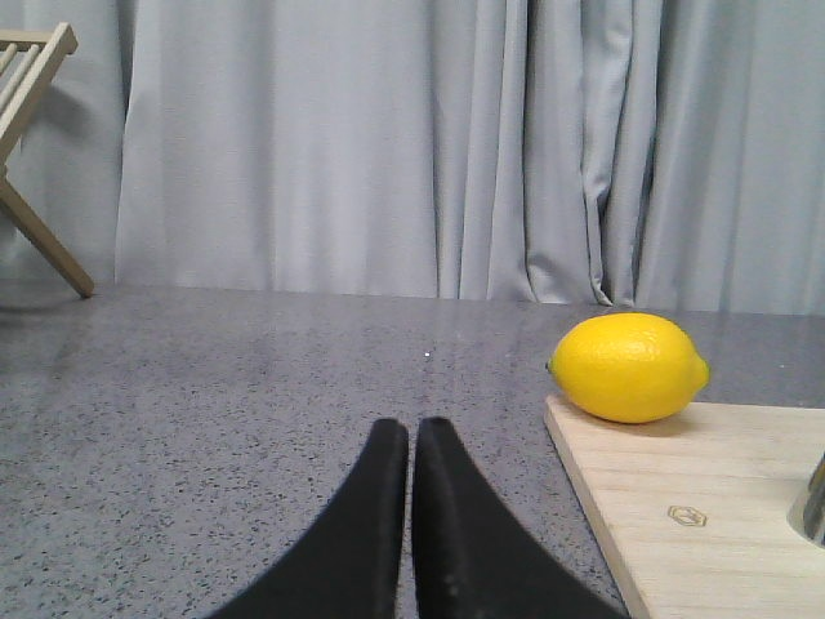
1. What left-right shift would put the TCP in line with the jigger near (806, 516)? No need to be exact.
Maybe 18 centimeters right.
